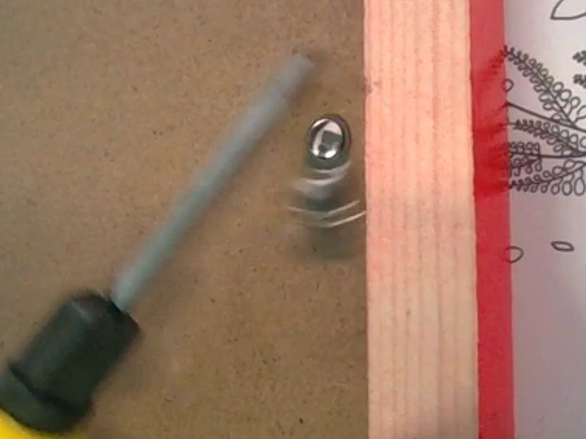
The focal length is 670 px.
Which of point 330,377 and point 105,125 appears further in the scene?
point 105,125

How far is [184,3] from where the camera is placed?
12.5 centimetres

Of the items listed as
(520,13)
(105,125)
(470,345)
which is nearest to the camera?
(470,345)

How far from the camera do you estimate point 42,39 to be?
14.3 centimetres

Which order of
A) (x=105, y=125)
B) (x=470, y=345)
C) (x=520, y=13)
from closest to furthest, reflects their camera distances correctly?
(x=470, y=345)
(x=520, y=13)
(x=105, y=125)

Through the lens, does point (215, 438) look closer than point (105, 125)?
Yes

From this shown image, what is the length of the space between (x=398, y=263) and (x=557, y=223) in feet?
0.09

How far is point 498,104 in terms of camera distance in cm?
9.8

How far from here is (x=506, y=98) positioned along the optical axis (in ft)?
0.34

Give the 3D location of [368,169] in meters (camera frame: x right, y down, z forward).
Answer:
(0.011, -0.007, 0.090)

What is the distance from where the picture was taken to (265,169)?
111 mm

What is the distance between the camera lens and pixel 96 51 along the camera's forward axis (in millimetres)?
135

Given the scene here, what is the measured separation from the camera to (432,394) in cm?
8.2

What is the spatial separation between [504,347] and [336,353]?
25 millimetres

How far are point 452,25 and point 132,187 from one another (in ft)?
0.21

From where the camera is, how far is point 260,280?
10.9cm

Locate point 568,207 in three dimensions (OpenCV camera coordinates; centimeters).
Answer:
(4.1, -0.2, 9.5)

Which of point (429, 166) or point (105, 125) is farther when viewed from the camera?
point (105, 125)

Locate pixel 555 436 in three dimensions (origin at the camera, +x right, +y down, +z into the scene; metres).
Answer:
(0.039, 0.032, 0.092)

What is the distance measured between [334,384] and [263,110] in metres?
0.05

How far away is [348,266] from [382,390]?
2.3 cm

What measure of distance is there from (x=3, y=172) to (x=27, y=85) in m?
0.02

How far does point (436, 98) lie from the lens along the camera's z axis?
88 mm
